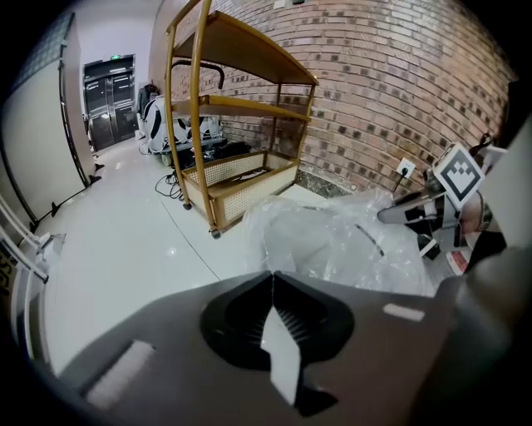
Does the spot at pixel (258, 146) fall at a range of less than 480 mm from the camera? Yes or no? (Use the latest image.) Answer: no
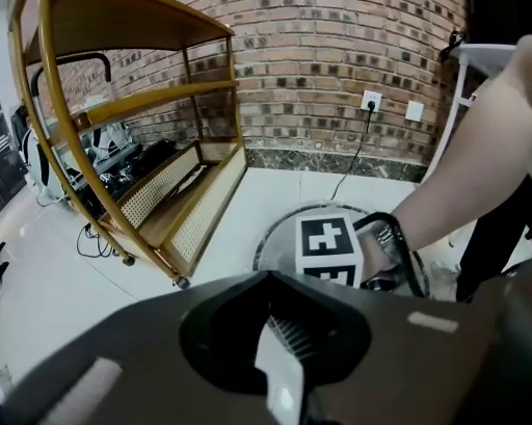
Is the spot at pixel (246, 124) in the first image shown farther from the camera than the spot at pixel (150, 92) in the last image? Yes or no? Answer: yes
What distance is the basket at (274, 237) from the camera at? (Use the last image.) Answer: about 229 mm
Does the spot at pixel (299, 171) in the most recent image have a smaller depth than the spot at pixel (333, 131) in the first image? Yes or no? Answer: no
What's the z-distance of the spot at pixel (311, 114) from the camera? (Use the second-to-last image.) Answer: about 639 mm
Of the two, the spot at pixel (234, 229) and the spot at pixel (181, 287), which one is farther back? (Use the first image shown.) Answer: the spot at pixel (234, 229)
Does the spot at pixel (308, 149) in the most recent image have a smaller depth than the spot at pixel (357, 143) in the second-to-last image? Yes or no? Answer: no
